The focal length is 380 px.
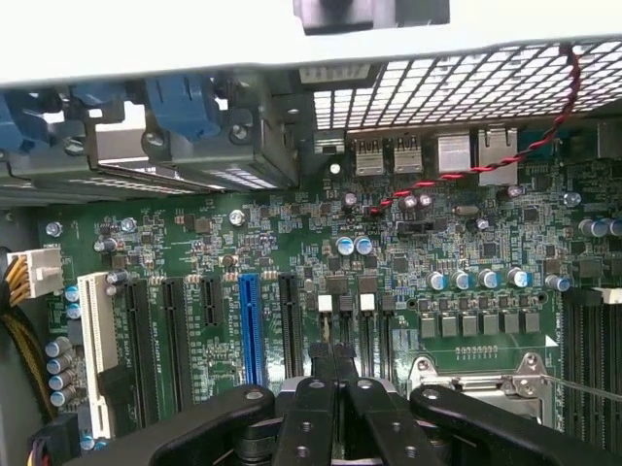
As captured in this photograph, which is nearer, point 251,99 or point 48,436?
point 251,99

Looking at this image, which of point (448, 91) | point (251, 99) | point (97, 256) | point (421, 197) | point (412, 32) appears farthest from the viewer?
point (97, 256)

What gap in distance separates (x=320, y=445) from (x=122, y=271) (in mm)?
166

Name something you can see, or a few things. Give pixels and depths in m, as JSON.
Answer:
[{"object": "green motherboard", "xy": [292, 251], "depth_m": 0.202}, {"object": "CPU socket", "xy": [486, 374], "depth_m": 0.198}]

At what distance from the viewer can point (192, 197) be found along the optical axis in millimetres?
202

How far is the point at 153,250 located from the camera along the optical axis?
0.205 metres

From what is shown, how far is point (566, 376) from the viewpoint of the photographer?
0.197 m

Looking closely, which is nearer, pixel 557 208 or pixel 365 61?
pixel 365 61

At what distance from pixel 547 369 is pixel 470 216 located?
0.091 meters

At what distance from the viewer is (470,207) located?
193 mm

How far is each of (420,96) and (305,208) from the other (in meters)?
0.093

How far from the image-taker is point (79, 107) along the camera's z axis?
0.091 m

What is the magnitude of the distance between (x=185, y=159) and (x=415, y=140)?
0.392 ft

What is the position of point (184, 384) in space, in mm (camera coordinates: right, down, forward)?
(-68, 80, 206)

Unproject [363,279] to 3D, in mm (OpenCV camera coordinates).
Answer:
(27, 21, 195)

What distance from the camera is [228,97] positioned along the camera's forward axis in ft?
0.290

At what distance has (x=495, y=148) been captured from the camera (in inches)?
6.49

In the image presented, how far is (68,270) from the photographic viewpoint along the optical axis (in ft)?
0.682
